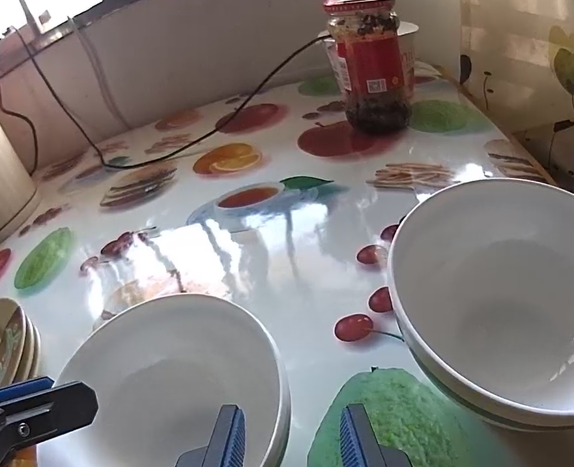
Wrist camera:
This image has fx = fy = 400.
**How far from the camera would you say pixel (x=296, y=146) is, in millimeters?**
395mm

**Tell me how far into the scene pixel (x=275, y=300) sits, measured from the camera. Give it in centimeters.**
23.9cm

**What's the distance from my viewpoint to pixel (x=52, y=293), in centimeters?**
31.2cm

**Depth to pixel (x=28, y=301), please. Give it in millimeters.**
316mm

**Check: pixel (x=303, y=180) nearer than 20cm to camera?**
nope

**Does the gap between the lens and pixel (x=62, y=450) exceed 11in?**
nope

